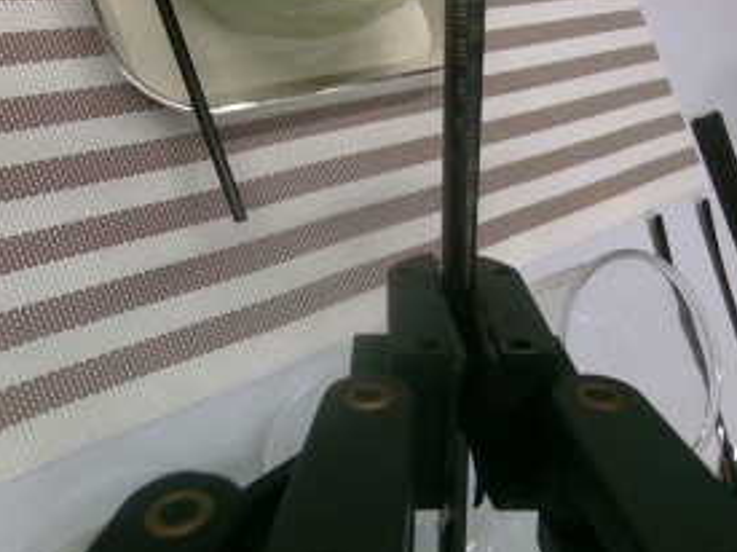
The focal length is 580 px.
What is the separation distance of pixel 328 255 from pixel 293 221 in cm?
1.9

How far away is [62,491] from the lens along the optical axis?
183 mm

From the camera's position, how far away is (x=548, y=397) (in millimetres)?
76

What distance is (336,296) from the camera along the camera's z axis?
232mm

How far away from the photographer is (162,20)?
0.198 metres

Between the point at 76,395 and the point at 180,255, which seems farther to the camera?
the point at 180,255

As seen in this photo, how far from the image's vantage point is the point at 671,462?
61 millimetres

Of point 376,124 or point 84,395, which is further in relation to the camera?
point 376,124

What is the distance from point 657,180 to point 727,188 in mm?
58

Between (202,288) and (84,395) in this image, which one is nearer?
(84,395)

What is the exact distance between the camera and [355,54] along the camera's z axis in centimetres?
24.9

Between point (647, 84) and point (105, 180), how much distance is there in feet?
0.991

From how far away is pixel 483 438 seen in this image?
0.270ft

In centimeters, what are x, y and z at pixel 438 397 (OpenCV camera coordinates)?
(1.0, 1.7, 8.1)

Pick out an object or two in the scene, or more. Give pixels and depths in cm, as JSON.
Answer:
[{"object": "black chopstick", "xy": [462, 119], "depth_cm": 8.8}]

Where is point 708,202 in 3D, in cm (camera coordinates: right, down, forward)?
(20.6, -4.5, 34.1)

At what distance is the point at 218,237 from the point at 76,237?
0.153 ft

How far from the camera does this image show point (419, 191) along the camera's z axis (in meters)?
0.256
